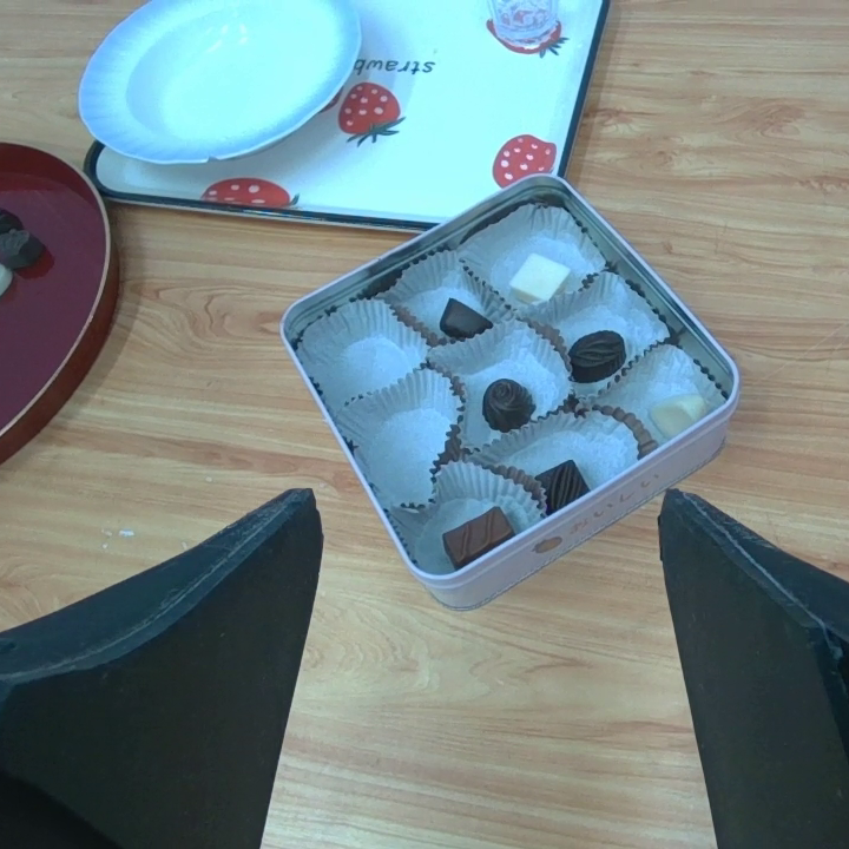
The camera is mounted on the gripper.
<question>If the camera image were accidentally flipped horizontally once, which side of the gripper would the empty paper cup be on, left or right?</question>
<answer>right</answer>
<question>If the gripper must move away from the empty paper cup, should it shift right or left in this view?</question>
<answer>right</answer>
